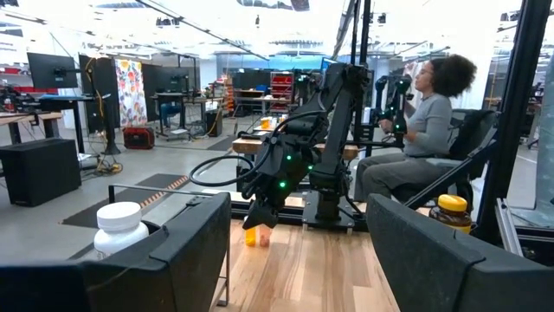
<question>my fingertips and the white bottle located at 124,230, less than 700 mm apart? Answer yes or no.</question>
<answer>yes</answer>
